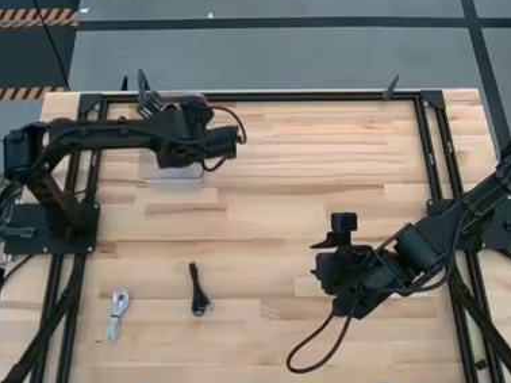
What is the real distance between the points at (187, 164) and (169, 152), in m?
0.06
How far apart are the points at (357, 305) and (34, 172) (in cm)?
53.8
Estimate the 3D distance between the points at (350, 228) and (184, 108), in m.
0.39
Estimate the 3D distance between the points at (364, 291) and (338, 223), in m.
0.16
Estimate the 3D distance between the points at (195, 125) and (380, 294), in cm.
42.8
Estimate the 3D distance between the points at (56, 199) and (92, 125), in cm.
22.6
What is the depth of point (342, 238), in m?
0.78
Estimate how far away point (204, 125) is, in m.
0.88
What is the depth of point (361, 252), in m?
0.73
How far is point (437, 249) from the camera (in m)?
0.62
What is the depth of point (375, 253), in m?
0.66
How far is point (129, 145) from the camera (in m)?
0.72
